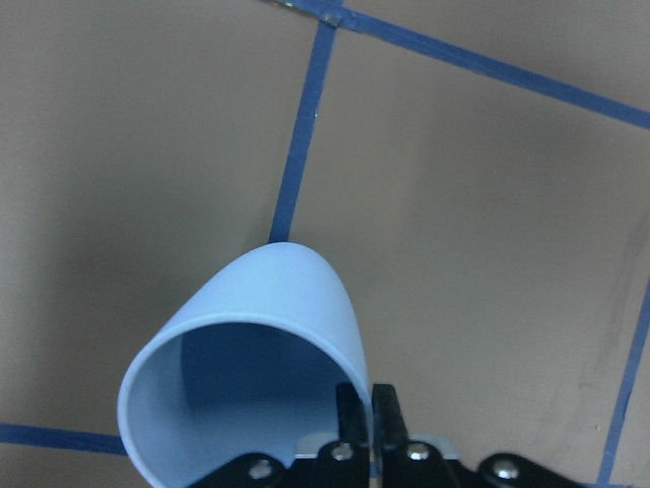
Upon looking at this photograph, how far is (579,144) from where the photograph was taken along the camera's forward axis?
278mm

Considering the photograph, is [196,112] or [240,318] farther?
[196,112]

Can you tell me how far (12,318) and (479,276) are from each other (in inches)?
9.64

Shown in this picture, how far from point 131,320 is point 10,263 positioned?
61 millimetres

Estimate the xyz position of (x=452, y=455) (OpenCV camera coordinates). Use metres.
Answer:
(0.033, 0.055, 0.123)

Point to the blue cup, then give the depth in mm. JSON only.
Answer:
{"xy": [267, 336], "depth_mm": 240}

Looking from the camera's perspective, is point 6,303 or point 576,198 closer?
point 6,303

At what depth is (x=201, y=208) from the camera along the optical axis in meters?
0.24

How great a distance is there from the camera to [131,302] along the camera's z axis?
0.773 feet

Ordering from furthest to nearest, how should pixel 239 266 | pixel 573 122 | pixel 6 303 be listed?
1. pixel 573 122
2. pixel 6 303
3. pixel 239 266

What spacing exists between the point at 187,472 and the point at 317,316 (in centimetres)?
7.5

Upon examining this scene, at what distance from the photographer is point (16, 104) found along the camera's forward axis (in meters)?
0.22

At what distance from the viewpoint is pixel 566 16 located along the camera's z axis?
26.8cm

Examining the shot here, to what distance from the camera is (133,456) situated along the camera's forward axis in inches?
5.89

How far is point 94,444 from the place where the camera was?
23.9cm

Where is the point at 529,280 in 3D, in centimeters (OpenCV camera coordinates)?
(12.0, 2.0, 28.1)

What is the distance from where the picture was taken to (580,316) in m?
0.29

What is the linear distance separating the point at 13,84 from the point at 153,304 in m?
0.12
